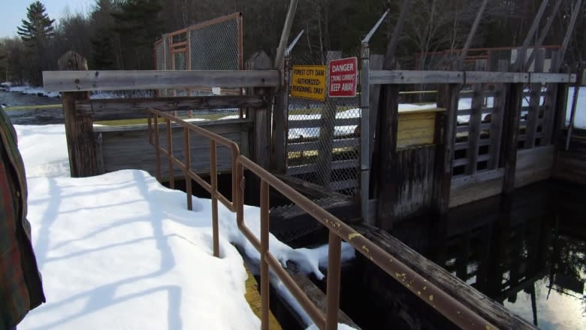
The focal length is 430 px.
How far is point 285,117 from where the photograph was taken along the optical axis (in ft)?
21.9

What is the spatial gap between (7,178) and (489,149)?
9.82 m

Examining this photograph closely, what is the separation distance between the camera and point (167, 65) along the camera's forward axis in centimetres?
1053

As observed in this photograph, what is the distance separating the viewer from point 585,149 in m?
10.5

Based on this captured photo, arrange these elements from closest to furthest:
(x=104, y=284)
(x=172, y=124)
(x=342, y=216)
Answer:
1. (x=104, y=284)
2. (x=342, y=216)
3. (x=172, y=124)

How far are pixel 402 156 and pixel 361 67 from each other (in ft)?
9.01

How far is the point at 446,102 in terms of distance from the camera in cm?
802

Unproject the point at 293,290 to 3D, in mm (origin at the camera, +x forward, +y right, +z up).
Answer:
(2189, 2, -640)

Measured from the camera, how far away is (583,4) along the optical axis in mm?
25453

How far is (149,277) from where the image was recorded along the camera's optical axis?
2.84m

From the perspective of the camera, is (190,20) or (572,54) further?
(190,20)

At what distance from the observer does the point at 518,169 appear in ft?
33.5

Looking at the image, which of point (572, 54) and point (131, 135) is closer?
point (131, 135)

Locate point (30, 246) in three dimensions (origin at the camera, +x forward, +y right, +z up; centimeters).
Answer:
(137, -84, -26)

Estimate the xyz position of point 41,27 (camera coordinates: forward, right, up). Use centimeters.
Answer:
(7331, -4292, 2348)

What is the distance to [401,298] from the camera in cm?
506

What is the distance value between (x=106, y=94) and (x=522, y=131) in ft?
95.8

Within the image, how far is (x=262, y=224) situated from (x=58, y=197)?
2801mm

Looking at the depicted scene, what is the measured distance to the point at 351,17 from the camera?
3158 cm

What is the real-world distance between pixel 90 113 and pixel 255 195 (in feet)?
9.17

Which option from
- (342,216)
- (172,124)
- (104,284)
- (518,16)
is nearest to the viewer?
(104,284)

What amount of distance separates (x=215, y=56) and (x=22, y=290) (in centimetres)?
719
